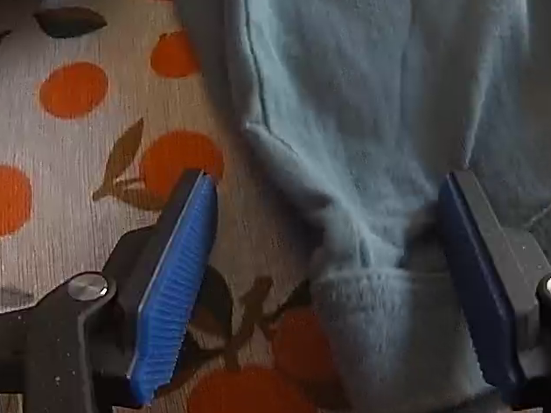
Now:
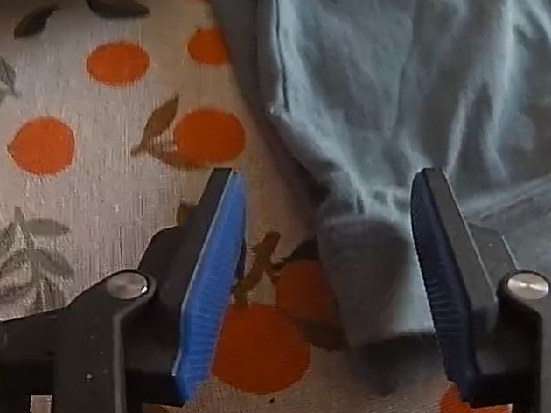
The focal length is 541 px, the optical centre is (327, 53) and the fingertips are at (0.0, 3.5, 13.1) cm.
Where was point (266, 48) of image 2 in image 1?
[236, 50]
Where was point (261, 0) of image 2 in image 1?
out of view
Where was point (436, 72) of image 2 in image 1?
[443, 51]
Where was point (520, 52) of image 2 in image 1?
[538, 11]
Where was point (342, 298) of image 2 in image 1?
[349, 358]
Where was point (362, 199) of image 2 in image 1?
[365, 241]
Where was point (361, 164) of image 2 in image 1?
[361, 188]
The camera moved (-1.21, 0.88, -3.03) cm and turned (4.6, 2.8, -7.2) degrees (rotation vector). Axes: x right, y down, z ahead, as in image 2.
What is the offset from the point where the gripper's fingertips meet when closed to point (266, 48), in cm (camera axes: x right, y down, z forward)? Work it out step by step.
In image 1: (236, 50)
Lens distortion: small
With the camera's turn undone = (236, 50) rotated by (-4.6, -2.8, 7.2) degrees = (207, 80)
Disparity in x = 207 - 266 = -59 px
Pixels from centre = 207 - 327 = -120 px
Depth = (focal length * move right - pixels from centre * move ahead) / disparity = (541 * (-1.21) - (-120) * (-3.03)) / (-59) = (-654.61 - 363.6) / (-59) = -1018.21 / (-59) = 17.3 cm
Right of the camera = (x - centre x) * depth / focal length = (266 - 327) * 17.3 / 541 = -2.0 cm
Down from the camera = (y - centre y) * depth / focal length = (48 - 53) * 17.3 / 541 = -0.2 cm
Offset = (right, down, depth) - fingertips = (-2.0, -0.2, 17.3) - (0.0, 3.5, 13.1) = (-2.0, -3.7, 4.2) cm
Between the fingers? no
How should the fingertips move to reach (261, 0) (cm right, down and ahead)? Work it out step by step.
In image 1: out of view, so can't triangulate
Depth by eye: about 18.8 cm
Right of the camera = (x - centre x) * depth / focal length = (261 - 327) * 18.8 / 541 = -2.3 cm
Down from the camera = (y - centre y) * depth / focal length = (0 - 53) * 18.8 / 541 = -1.8 cm
Offset = (right, down, depth) - fingertips = (-2.3, -1.8, 18.8) - (0.0, 3.5, 13.1) = (-2.3, -5.3, 5.7) cm
Between the fingers? no
